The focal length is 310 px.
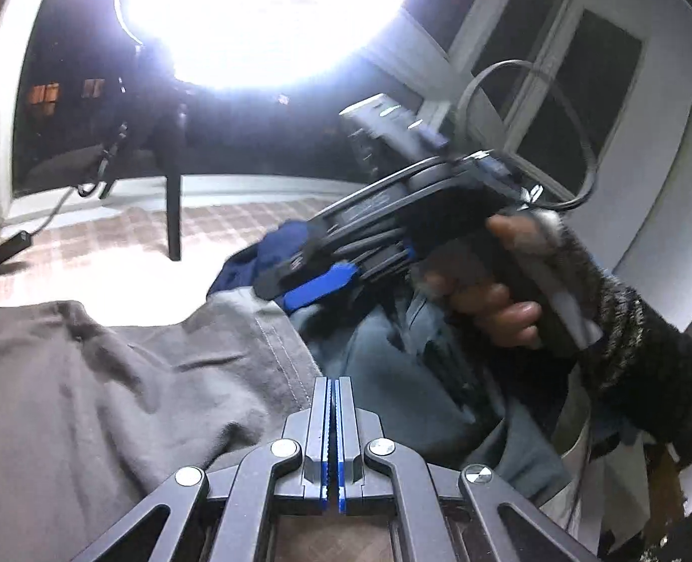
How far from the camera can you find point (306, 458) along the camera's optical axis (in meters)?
0.070

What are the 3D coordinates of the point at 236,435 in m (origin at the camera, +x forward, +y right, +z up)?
(0.151, -0.062, -0.086)

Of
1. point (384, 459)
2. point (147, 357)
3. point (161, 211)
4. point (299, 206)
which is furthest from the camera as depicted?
point (299, 206)

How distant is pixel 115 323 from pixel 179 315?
0.051 m

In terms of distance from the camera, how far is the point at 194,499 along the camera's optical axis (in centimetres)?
4.8

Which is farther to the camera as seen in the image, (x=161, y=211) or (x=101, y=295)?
(x=161, y=211)

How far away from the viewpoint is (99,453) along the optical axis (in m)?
0.104

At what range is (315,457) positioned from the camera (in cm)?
6.9

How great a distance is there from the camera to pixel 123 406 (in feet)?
0.431

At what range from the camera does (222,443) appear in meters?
0.143

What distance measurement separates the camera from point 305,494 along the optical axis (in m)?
0.059

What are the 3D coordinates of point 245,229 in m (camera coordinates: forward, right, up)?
(0.341, -0.115, 0.061)

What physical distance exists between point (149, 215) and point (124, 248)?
2.72 inches

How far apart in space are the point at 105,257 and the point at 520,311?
32.4 cm

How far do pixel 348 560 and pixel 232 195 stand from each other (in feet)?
1.371

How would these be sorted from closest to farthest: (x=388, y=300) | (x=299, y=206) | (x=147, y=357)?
(x=147, y=357) → (x=388, y=300) → (x=299, y=206)

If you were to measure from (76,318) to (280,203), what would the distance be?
327mm

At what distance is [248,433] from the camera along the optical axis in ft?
0.500

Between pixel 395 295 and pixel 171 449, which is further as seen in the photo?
pixel 395 295

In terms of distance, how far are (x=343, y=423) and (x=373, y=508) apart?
3.0cm

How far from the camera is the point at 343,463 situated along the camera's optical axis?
6.9 centimetres

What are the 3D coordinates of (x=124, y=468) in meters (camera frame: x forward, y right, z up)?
(0.106, -0.114, -0.094)
